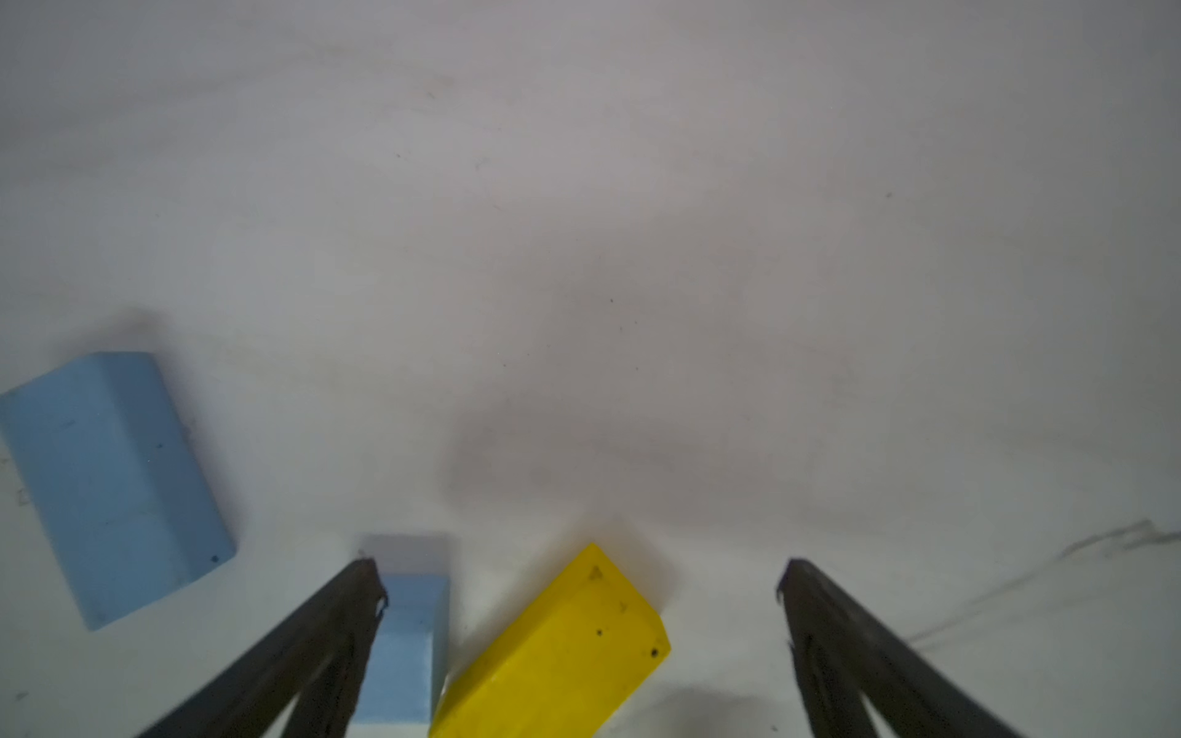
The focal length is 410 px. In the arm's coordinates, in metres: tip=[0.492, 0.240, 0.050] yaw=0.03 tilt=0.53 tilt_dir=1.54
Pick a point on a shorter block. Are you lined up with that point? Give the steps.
Shorter block: pixel (408, 654)
Where the gripper would land: (576, 556)
Offset right in the picture: about -0.044 m
Offset up in the picture: about -0.023 m
Picture right, in the arm's axes = (cos(yaw), sin(yaw)) = (cos(0.03), sin(0.03)) = (1.000, 0.030)
Picture up, in the arm's axes = (-sin(yaw), cos(yaw)) = (-0.030, 1.000)
Move = offset right * picture right + offset up * picture up = -0.044 * (1.000, 0.030) + (-0.023) * (-0.030, 1.000) = (-0.043, -0.024) m
New position = tip + move = (0.492, 0.240) + (-0.043, -0.024) = (0.449, 0.216) m
Distance to move = sqrt((-0.043)^2 + (-0.024)^2) = 0.049 m
Lined up (within 0.02 m)? 0.049 >= 0.02, so no
